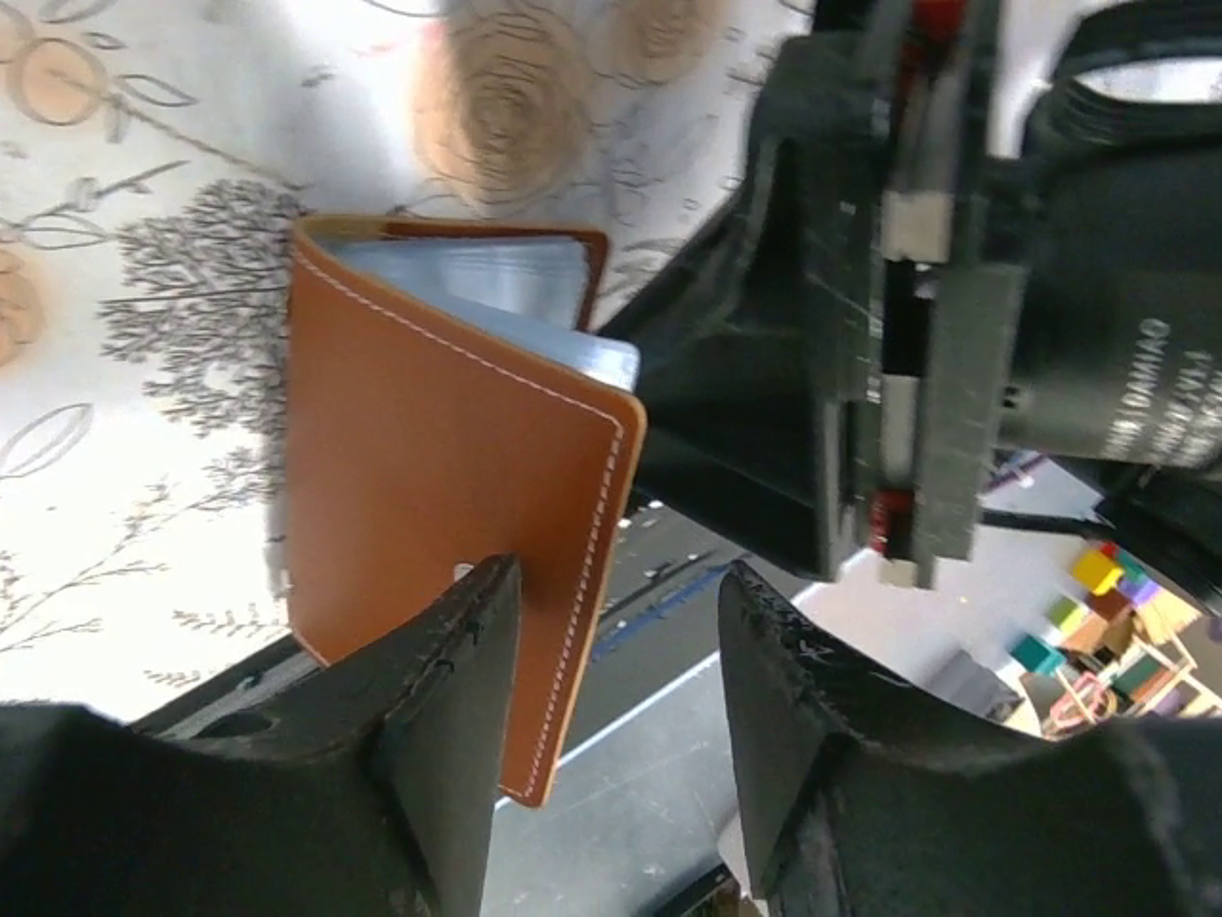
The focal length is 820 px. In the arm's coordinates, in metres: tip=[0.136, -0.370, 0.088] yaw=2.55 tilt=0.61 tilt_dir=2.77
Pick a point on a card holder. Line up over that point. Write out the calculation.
Card holder: pixel (463, 447)
Spot straight below the gripper: (435, 364)
Offset right in the picture ≈ -0.015 m, after correcting for the viewing angle (in raw pixels, the point is right of the landing spot)
Offset up in the picture ≈ 0.017 m, after correcting for the viewing angle (in raw pixels, the point is below the landing spot)
Picture right, in the arm's axes = (cos(yaw), sin(yaw)) = (cos(2.55), sin(2.55)) = (-0.830, 0.558)
Picture up, in the arm's axes = (-sin(yaw), cos(yaw)) = (-0.558, -0.830)
Move = offset right × picture right + offset up × picture up = -0.015 × (-0.830, 0.558) + 0.017 × (-0.558, -0.830) = (0.003, -0.022) m
Target = tip + move = (0.136, -0.370) + (0.003, -0.022) = (0.139, -0.392) m
Distance to move = √(0.003² + (-0.022)²) = 0.022 m
Already lined up (within 0.02 m)? 0.022 ≥ 0.02, so no
